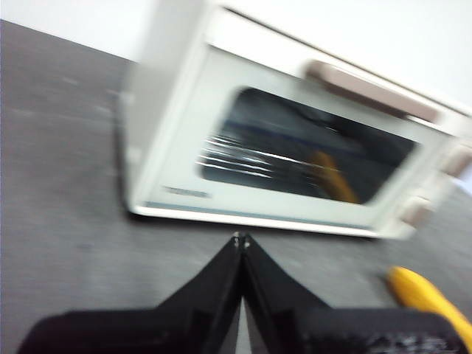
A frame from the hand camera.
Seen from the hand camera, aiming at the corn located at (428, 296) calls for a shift down.
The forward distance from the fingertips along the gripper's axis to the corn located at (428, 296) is 18 centimetres.
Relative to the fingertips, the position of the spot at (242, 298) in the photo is lower.
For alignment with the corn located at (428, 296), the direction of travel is right.
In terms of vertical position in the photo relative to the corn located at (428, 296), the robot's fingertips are further up.
